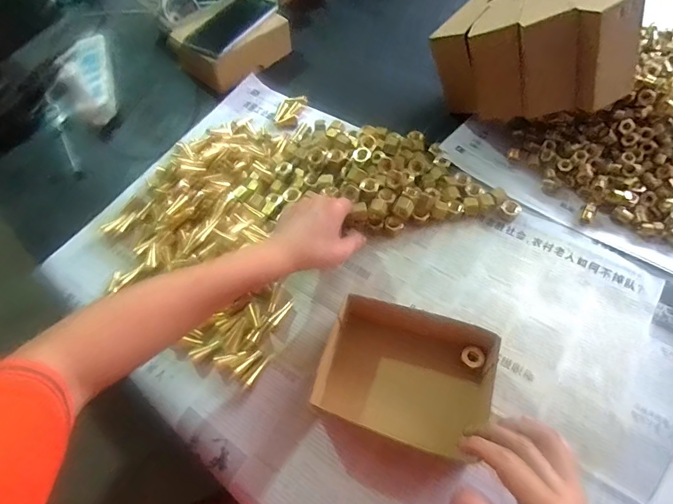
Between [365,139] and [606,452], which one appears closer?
[606,452]

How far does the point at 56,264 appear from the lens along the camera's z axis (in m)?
0.530

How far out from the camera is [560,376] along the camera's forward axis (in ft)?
1.339

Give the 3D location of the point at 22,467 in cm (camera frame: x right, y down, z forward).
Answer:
(-17.9, 12.2, 22.9)

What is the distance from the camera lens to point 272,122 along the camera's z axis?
62.7 cm

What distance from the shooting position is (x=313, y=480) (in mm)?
384

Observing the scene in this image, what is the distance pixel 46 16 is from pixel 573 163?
0.891m

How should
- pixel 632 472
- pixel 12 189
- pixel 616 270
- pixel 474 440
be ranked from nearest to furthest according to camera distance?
1. pixel 474 440
2. pixel 632 472
3. pixel 616 270
4. pixel 12 189

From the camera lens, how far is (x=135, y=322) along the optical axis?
0.319 metres

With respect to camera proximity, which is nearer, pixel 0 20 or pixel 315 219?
pixel 315 219

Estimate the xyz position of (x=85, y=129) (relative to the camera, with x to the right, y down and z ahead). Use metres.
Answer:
(-0.402, -0.197, 0.647)

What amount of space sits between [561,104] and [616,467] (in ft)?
1.316

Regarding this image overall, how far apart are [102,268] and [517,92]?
579 mm

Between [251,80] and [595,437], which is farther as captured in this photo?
[251,80]

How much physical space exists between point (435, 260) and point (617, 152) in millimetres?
271

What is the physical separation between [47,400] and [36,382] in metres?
0.015

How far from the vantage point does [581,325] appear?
0.435 meters

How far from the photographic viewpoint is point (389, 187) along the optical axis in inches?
19.81

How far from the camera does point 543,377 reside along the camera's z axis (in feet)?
1.343

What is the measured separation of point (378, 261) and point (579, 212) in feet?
0.858

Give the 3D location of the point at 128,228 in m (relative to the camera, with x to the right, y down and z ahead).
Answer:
(-0.278, -0.032, 0.540)

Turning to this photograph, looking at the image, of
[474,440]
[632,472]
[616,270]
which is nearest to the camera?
[474,440]

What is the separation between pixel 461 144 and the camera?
0.574m
